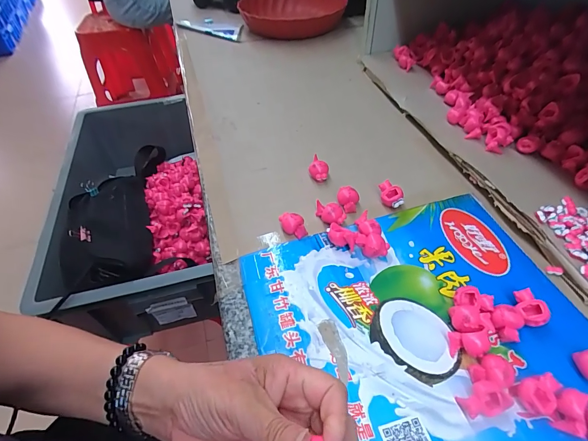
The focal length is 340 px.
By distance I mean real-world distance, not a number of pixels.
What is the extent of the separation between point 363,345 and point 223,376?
139 millimetres

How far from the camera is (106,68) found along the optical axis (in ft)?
5.60

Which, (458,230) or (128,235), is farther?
(128,235)

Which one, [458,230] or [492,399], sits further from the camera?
[458,230]

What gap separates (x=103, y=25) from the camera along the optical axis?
55.58 inches

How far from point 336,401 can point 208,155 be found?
1.303ft

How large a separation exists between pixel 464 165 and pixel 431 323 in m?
0.23

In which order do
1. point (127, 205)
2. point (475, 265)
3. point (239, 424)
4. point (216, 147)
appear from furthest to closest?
point (127, 205), point (216, 147), point (475, 265), point (239, 424)

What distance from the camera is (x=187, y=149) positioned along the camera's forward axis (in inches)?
32.21

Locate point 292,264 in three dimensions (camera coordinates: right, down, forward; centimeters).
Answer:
(-0.2, 4.7, 36.6)

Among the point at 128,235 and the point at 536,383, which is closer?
the point at 536,383

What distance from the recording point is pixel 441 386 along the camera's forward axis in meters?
0.28

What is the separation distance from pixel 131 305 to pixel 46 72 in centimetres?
227.1

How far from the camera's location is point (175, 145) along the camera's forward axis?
815 millimetres

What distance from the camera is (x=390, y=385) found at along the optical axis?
0.29 metres

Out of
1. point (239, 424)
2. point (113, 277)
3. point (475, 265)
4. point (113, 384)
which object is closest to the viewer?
point (239, 424)

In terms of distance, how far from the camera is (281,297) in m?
0.34

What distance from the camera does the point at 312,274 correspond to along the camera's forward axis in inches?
14.11

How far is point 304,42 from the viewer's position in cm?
73.4

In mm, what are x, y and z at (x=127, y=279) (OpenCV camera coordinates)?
(-231, 81, 465)

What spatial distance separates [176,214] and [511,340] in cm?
49.9

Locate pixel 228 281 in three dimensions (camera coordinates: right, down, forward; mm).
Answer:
(-71, 67, 365)

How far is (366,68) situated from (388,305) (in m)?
0.48
